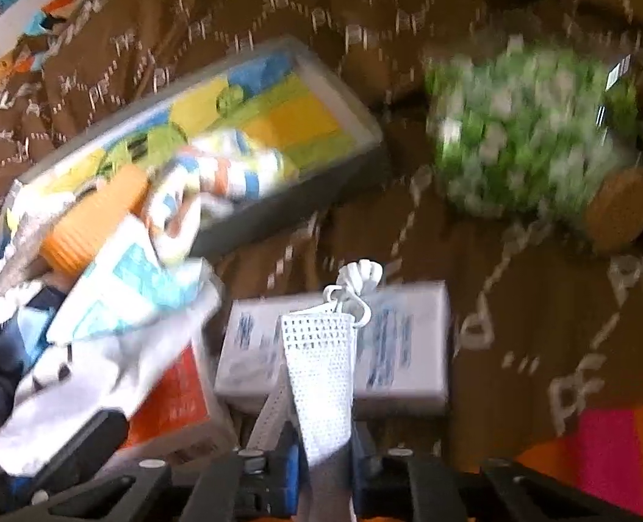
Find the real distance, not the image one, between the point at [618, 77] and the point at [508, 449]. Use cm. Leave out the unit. 20.4
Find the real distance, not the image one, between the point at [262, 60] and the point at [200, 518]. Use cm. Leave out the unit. 48.3
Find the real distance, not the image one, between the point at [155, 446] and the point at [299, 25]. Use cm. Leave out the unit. 45.8
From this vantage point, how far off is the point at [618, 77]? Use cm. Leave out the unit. 19.6
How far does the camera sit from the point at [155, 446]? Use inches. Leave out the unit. 7.6
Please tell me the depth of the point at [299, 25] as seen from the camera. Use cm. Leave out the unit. 47.1
